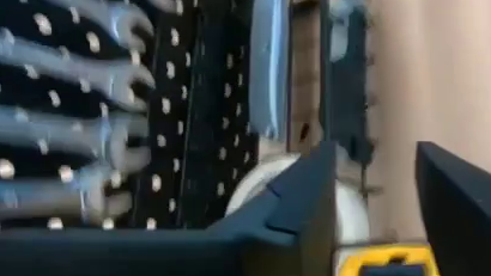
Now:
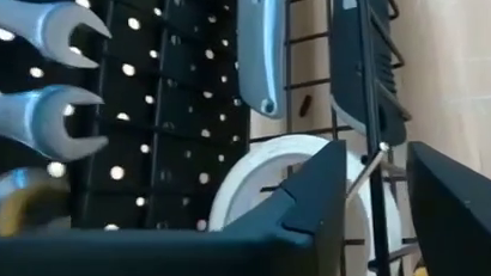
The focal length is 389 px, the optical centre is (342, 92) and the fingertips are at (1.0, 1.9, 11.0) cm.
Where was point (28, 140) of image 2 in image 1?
[97, 157]
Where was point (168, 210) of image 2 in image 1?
[192, 214]
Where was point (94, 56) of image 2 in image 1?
[143, 96]
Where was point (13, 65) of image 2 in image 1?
[89, 107]
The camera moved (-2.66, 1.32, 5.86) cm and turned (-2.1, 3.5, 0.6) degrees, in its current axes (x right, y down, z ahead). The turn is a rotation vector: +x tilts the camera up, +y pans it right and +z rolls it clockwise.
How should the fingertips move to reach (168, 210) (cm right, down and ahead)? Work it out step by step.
In image 1: (192, 214)
Lens distortion: small
With the camera's turn undone = (192, 214) rotated by (2.1, -3.5, -0.6) degrees = (167, 203)
Parallax in y = 203 - 210 = -7 px, too small to triangulate
Depth by eye ≈ 19.9 cm
Right of the camera = (x - centre x) * depth / focal length = (168 - 342) * 19.9 / 389 = -8.9 cm
Down from the camera = (y - centre y) * depth / focal length = (210 - 92) * 19.9 / 389 = 6.0 cm
Offset = (right, down, depth) - fingertips = (-8.9, 6.0, 19.9) - (1.0, 1.9, 11.0) = (-9.9, 4.1, 8.9) cm
If I closed now, would that point be between the fingertips? no
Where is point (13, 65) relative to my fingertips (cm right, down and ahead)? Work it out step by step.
In image 1: (89, 107)
Lens distortion: small
With the camera's turn undone = (89, 107) rotated by (2.1, -3.5, -0.6) degrees = (54, 96)
Parallax in x = 54 - 13 = 41 px
Pixels from centre = 54 - 342 = -288 px
Depth = (focal length * move right - pixels from centre * move ahead) / parallax = (389 * (-2.66) - (-288) * 5.86) / 41 = (-1034.74 - (-1687.68)) / 41 = 652.94 / 41 = 15.9 cm
Right of the camera ≈ -13.6 cm
Down from the camera ≈ -1.1 cm
Offset = (right, down, depth) - fingertips = (-13.6, -1.1, 15.9) - (1.0, 1.9, 11.0) = (-14.6, -3.0, 4.9) cm
If I closed now, would that point be between the fingertips? no
